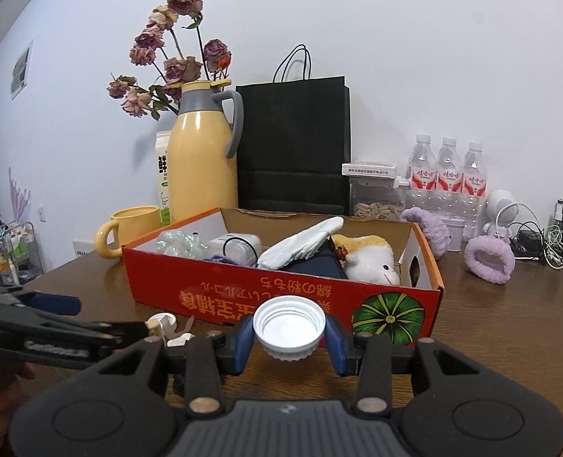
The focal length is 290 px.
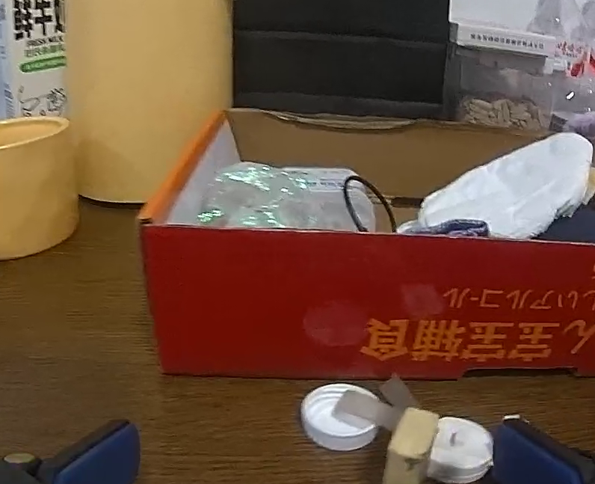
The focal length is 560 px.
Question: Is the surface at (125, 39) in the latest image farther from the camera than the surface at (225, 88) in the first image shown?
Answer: No

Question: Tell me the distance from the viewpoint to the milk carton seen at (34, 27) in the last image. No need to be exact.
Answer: 45 centimetres

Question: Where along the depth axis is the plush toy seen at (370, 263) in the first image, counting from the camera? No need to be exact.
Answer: 28 centimetres

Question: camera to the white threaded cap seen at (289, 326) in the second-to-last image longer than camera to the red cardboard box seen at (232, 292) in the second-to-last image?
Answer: No

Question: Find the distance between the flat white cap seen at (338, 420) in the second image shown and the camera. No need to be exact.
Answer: 20 centimetres

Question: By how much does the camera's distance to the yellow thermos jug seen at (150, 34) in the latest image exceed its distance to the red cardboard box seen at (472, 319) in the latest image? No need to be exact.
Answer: 16 centimetres

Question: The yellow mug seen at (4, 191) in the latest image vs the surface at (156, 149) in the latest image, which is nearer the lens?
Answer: The yellow mug seen at (4, 191) in the latest image

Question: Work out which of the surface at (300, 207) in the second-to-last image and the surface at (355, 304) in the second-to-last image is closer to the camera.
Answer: The surface at (355, 304) in the second-to-last image

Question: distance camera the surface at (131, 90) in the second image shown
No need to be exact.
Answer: 39 centimetres

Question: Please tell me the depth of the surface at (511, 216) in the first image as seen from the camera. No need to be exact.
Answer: 47 centimetres

